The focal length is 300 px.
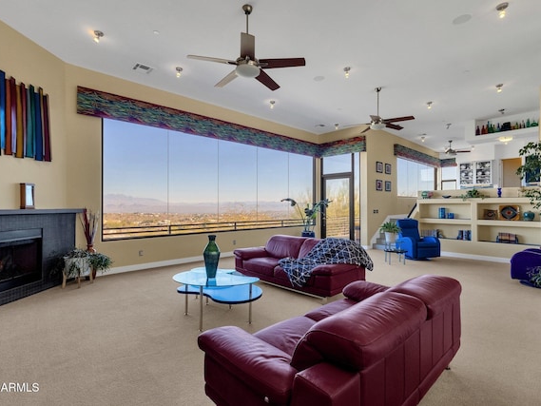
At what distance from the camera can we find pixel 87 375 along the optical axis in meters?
2.18

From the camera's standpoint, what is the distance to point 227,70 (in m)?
4.95

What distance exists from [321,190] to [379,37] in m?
5.60

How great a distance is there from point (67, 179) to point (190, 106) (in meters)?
2.70

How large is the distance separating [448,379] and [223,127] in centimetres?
602

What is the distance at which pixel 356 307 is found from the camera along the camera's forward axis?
1.40 m

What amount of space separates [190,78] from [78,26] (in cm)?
182

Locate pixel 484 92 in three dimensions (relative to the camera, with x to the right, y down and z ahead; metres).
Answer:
(4.31, -2.22, 5.88)

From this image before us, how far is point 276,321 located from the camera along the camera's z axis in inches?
124

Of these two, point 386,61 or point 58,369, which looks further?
point 386,61

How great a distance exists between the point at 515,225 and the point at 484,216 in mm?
681

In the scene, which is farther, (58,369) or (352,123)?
(352,123)

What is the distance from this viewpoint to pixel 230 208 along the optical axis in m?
7.07

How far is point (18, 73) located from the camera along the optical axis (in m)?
4.03

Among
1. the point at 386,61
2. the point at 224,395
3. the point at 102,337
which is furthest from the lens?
the point at 386,61

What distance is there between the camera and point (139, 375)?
218 cm

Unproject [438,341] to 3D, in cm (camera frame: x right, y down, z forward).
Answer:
(106, 87, 184)

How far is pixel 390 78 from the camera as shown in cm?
526

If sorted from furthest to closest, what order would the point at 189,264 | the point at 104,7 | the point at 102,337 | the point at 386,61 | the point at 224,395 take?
the point at 189,264 → the point at 386,61 → the point at 104,7 → the point at 102,337 → the point at 224,395

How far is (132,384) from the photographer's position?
207 centimetres

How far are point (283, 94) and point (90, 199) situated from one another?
13.5 ft

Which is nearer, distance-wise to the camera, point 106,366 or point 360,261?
point 106,366

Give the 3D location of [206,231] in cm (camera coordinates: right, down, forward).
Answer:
(-141, 63, 658)
